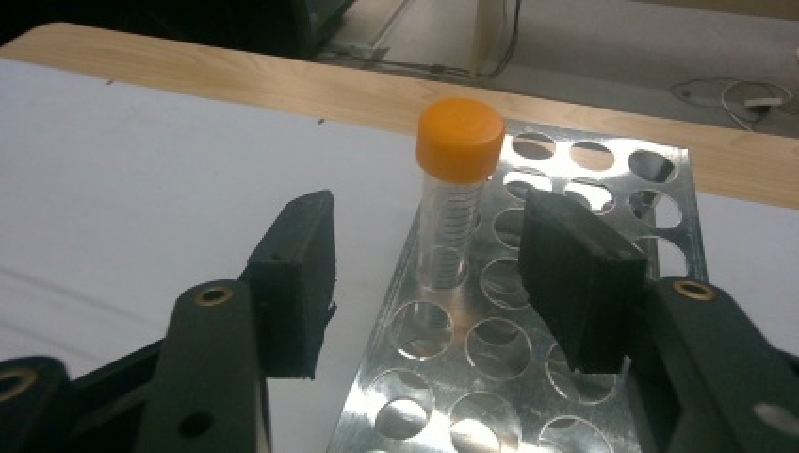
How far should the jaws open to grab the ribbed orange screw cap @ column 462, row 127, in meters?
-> 0.020 m
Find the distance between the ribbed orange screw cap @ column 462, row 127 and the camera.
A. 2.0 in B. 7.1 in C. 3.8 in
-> C
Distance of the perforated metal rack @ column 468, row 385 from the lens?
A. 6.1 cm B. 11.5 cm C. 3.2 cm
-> B
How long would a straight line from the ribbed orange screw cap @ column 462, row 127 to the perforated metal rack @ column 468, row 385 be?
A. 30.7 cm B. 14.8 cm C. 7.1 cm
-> C
